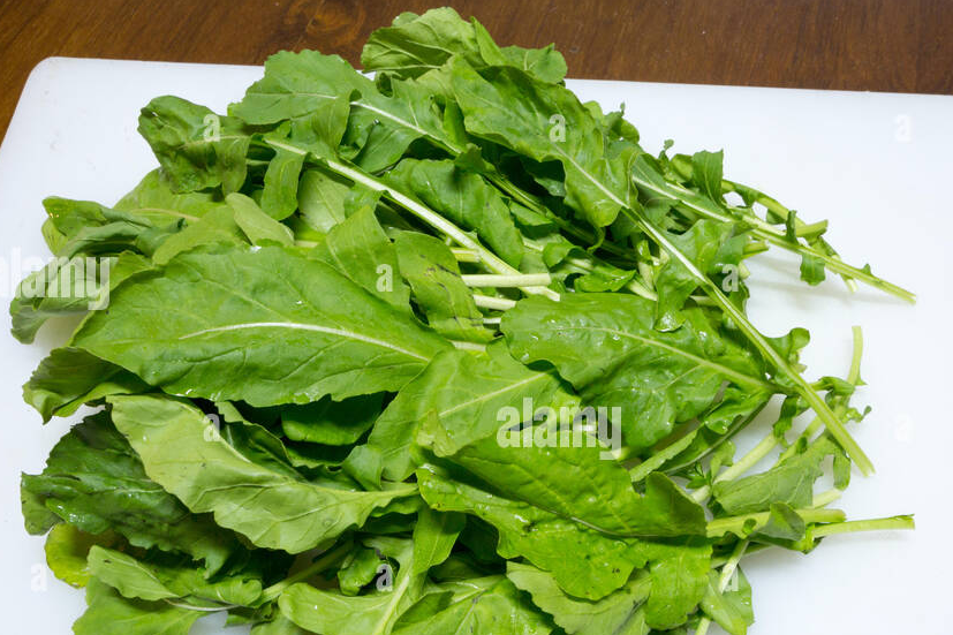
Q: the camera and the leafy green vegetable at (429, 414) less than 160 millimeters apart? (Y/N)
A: N.
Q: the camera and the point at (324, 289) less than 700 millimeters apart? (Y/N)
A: Y.
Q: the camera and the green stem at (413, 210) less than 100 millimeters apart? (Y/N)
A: N.
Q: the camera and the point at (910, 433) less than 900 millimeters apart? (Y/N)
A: Y.
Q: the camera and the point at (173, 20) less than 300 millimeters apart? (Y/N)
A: N.
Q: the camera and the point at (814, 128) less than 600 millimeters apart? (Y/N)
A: Y.
